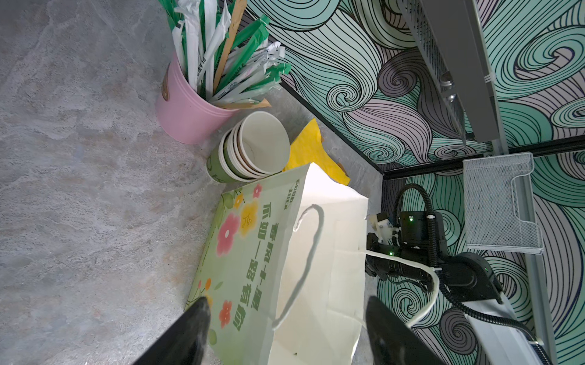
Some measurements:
jaw tips to the bag at (253, 264) forward along the tool axis (meters) = 0.111
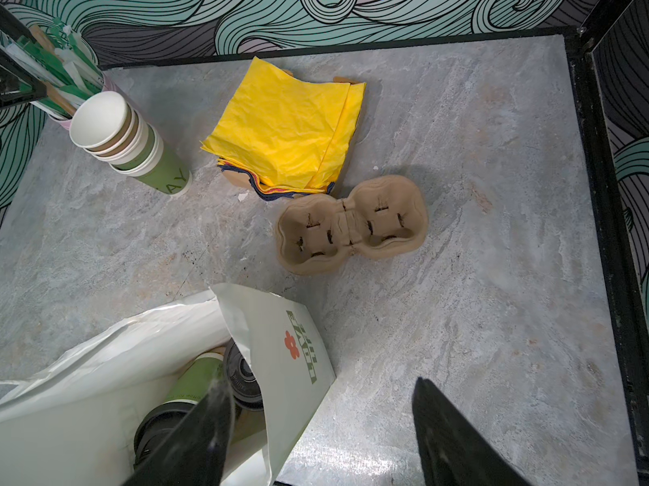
jaw tips to the white paper bag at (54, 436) forward along the tool axis (meters) = 0.074
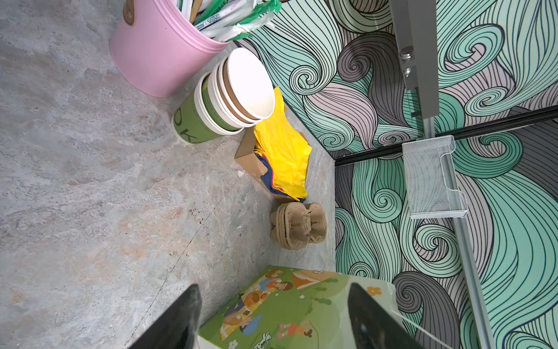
jaw tips to the pink cup forward along the tool axis (meters) = 0.225
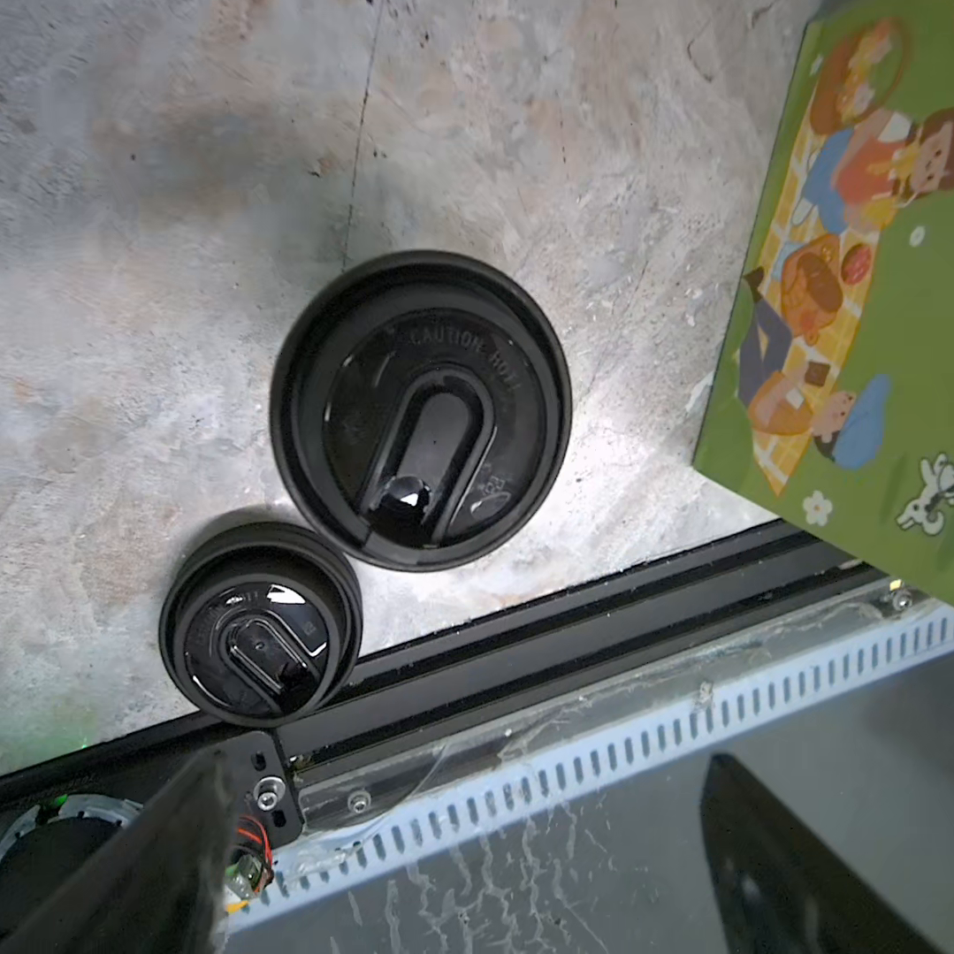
jaw tips to the black lid at (423, 407) forward along the tool axis (meters) = 0.082
